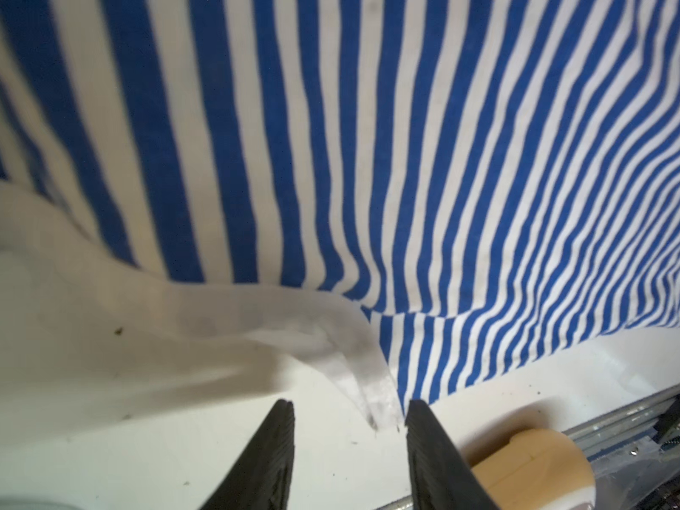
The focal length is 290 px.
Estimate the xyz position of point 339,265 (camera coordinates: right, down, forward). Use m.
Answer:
(0.000, 0.003, 0.086)

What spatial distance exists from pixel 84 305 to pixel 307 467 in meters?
0.115

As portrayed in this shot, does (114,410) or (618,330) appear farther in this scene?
(618,330)

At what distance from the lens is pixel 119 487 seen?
108mm

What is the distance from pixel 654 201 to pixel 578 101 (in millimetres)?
69

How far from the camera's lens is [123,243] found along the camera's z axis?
2.72 inches

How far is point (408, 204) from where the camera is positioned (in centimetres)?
8.3

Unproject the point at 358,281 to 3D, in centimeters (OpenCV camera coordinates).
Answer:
(0.6, 0.8, 9.0)

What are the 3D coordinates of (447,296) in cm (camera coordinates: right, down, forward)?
(4.0, 1.5, 10.5)

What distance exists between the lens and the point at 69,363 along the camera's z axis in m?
0.080

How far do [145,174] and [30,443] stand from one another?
0.291ft

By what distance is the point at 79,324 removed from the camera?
0.076 meters

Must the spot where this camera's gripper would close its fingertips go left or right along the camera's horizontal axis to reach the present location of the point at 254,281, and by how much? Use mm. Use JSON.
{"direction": "left", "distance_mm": 27}

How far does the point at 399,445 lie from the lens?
151 mm

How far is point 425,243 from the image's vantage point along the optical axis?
9.2 cm

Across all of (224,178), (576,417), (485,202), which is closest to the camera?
(224,178)

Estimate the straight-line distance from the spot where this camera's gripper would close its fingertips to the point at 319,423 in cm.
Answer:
3.6

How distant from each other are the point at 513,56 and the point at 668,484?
774mm

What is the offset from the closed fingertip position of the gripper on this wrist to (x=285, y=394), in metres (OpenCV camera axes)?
(-0.024, -0.002, 0.014)

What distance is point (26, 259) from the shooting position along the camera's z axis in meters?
0.066

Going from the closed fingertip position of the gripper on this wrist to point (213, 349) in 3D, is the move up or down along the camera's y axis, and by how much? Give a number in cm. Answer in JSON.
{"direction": "up", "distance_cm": 2.3}

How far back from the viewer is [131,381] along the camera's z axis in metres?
0.088

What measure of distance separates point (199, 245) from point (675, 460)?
0.675m

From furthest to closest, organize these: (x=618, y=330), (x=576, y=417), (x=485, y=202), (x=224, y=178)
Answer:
(x=576, y=417) > (x=618, y=330) > (x=485, y=202) > (x=224, y=178)

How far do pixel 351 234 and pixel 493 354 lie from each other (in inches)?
3.75

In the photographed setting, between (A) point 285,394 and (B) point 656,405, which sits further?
(B) point 656,405

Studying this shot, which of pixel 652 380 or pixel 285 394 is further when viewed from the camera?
pixel 652 380
